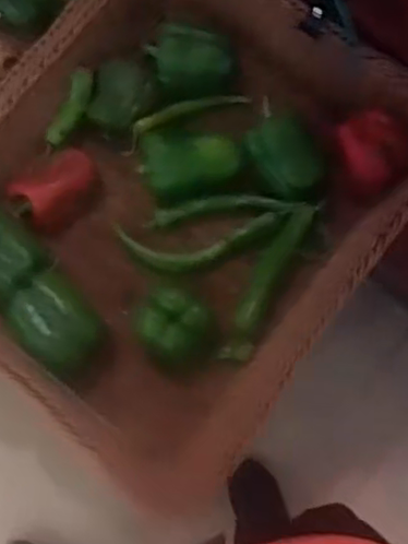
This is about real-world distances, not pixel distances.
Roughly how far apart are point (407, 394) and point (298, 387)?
20.5cm

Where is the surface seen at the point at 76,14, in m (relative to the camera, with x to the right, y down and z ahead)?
(-0.132, -0.267, 0.713)

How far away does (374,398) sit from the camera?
140.2 cm

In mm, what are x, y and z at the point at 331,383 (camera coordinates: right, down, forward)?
(248, 217, 1418)

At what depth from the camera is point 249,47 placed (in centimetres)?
78.1

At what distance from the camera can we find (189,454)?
722mm

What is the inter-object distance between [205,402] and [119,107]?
1.046 ft

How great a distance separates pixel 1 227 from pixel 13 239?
0.057 ft

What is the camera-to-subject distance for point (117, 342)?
2.492ft

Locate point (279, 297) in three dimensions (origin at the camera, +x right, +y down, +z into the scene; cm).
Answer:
(7.7, 2.5, 72.9)

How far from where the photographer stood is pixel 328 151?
2.488 ft

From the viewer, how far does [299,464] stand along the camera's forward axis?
1.438 meters

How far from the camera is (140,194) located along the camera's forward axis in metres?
0.756

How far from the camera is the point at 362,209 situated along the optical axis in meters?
0.795

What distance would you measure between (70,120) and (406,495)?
40.02 inches

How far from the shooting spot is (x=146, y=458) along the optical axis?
2.387 feet

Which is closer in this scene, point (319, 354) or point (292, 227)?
point (292, 227)

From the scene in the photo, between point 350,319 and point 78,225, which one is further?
point 350,319

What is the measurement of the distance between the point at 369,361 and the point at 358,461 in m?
0.196

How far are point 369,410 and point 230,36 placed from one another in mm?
865

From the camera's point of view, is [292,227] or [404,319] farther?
[404,319]
